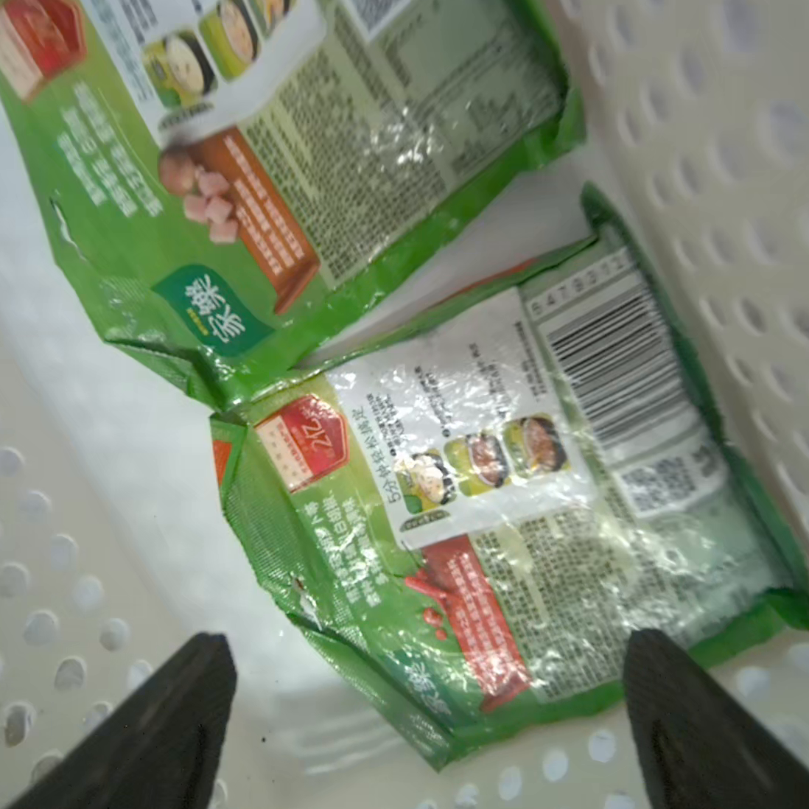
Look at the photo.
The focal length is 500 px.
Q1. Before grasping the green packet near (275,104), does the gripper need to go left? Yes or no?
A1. yes

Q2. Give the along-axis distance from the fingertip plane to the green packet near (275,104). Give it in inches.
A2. 3.2 in

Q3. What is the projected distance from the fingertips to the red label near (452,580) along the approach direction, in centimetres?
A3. 4.3 cm

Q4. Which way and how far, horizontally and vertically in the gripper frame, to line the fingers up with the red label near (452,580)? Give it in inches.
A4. right by 0.2 in, down by 1.1 in

